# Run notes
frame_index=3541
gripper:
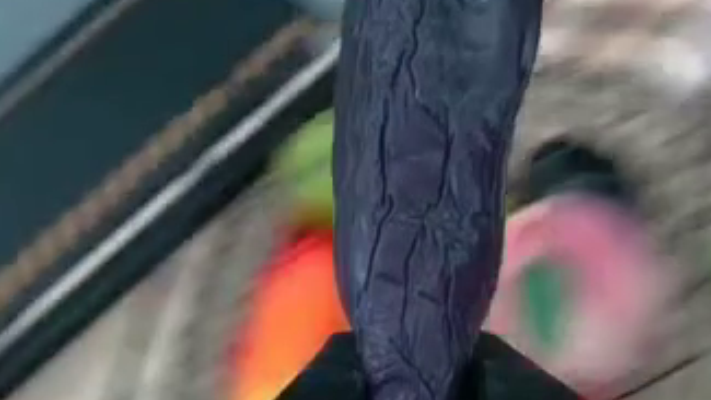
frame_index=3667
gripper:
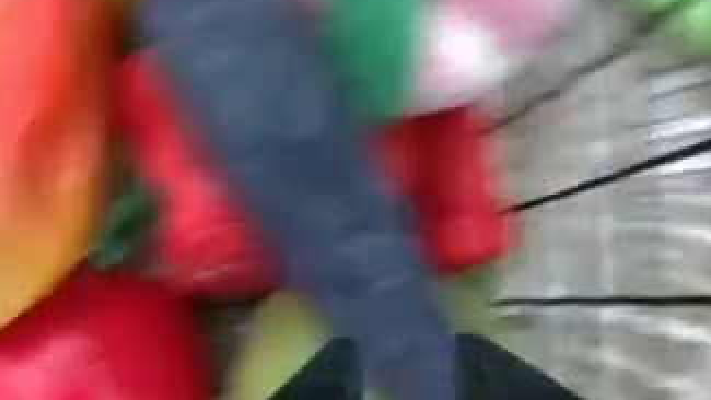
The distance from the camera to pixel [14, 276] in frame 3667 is 14.1 centimeters.
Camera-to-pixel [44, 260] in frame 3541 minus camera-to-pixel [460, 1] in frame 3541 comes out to 37.1 centimeters.
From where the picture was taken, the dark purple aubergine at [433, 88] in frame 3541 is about 9.2 centimeters away.
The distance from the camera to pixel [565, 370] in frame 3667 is 23.4 centimeters.
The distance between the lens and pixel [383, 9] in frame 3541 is 9.5 centimeters.
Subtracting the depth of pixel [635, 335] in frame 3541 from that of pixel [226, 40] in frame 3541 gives 15.5 centimeters.
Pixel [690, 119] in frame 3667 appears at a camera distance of 24.5 centimeters.
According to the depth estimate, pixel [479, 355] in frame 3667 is 9.6 centimeters from the camera.
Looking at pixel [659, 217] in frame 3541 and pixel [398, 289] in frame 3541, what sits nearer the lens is pixel [398, 289] in frame 3541.
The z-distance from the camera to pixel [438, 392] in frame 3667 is 12.8 centimeters.
